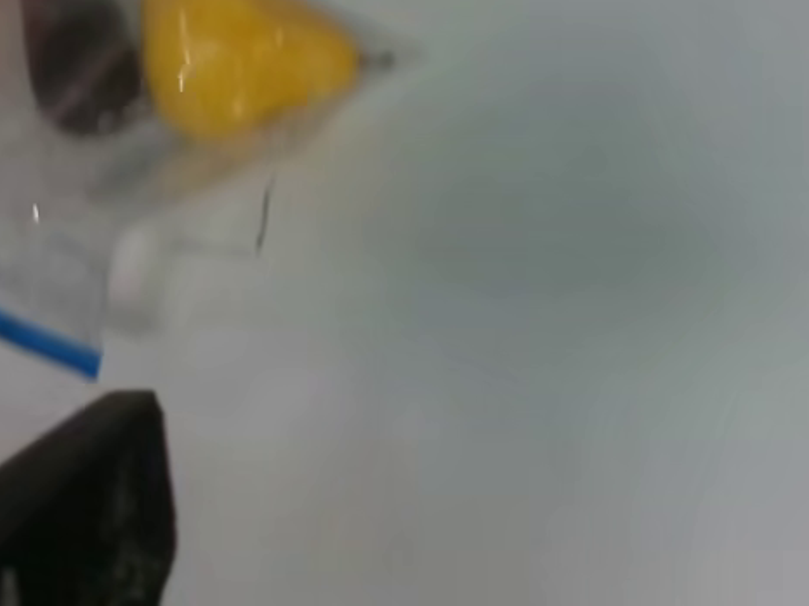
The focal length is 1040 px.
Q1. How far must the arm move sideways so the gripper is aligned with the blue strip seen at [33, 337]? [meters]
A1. Estimate: 0.200m to the left.

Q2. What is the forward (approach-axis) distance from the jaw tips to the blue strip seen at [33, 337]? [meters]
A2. 0.269m forward.

